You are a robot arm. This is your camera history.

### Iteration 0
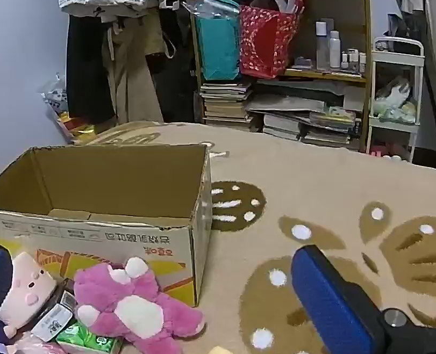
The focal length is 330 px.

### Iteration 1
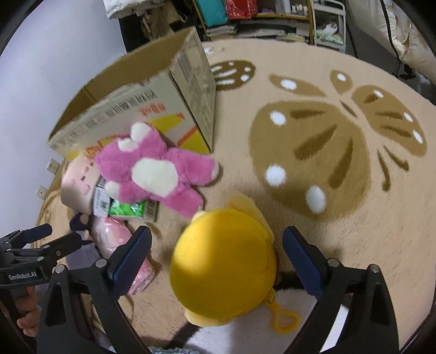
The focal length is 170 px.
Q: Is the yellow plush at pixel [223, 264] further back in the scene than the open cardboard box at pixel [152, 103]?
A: nope
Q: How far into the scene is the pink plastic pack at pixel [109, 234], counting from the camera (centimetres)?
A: 15.7 centimeters
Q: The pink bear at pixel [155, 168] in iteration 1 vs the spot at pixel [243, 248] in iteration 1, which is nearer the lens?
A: the spot at pixel [243, 248] in iteration 1
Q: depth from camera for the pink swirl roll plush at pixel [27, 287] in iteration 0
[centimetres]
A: 26.1 centimeters
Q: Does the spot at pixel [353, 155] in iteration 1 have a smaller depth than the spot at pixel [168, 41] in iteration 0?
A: yep
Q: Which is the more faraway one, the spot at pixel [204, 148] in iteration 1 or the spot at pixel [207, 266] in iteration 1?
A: the spot at pixel [204, 148] in iteration 1
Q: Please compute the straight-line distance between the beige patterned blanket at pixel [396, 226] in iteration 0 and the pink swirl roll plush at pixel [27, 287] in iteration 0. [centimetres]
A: 44.7 centimeters
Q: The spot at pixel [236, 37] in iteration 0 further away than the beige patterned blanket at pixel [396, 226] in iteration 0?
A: yep
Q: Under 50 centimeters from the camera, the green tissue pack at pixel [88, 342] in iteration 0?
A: yep
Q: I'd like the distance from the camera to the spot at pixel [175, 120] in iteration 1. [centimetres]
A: 14.4 centimeters
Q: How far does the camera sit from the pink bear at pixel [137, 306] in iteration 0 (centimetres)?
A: 26.6 centimeters
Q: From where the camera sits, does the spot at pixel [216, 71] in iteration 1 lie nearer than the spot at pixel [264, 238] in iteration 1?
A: nope
